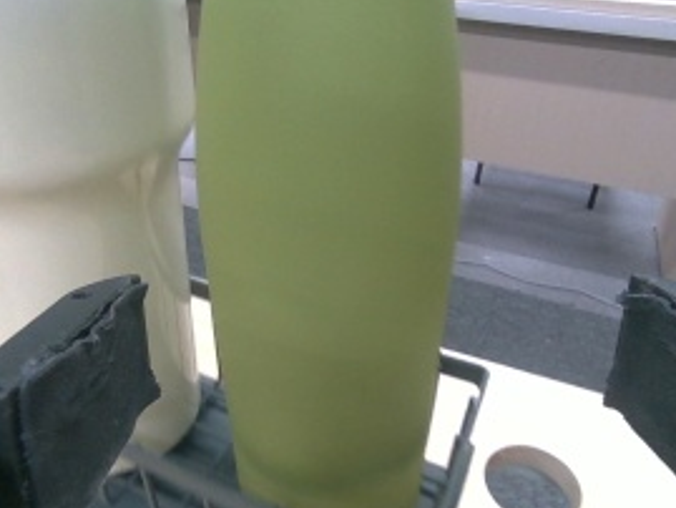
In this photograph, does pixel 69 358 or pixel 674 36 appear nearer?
pixel 69 358

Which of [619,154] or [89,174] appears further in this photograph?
[619,154]

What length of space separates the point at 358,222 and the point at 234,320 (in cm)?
4.6

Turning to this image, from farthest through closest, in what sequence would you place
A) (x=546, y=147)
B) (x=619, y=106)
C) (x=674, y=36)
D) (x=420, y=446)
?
(x=546, y=147), (x=619, y=106), (x=674, y=36), (x=420, y=446)

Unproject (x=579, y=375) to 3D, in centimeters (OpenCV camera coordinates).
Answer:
(54.6, 27.7, 124.0)

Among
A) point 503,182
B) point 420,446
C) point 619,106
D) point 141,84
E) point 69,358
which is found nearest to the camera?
point 69,358

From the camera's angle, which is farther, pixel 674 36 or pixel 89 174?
pixel 674 36

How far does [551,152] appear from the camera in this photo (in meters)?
1.386

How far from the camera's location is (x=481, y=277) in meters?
1.559

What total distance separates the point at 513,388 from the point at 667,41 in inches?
45.02

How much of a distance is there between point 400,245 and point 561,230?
1846 millimetres

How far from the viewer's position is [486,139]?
4.706 ft

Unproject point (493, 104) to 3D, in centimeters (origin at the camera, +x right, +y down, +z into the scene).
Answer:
(38.9, -37.4, 137.6)

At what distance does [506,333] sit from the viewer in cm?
135.7

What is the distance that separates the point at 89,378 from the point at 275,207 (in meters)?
0.055

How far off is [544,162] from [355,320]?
4.606ft

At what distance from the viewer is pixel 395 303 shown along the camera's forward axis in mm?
132

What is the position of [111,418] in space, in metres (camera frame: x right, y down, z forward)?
(-0.035, 0.025, 0.083)

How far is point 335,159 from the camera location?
0.112 metres

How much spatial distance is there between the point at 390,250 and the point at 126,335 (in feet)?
0.199

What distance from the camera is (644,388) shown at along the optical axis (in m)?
0.090

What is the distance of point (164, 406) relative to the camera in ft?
0.753

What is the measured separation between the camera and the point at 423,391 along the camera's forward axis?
0.521 ft
